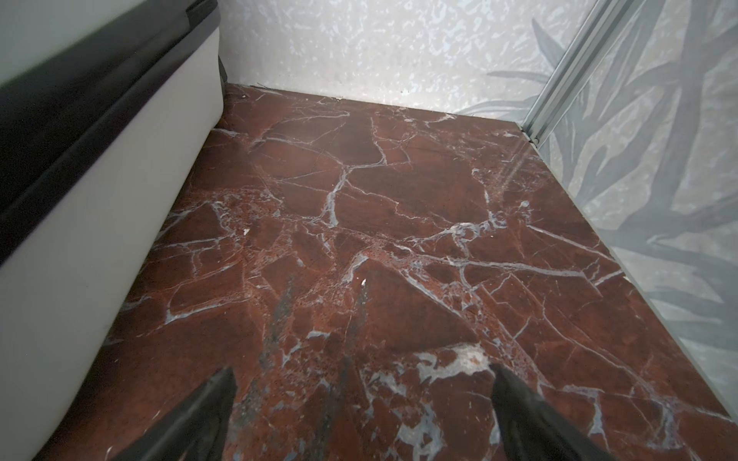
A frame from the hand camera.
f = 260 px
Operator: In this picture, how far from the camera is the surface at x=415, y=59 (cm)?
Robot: 38 centimeters
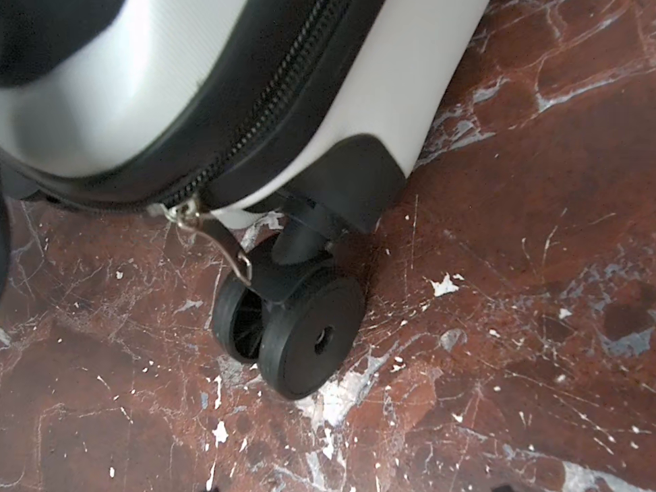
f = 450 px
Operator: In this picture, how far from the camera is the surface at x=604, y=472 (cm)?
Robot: 17 centimeters
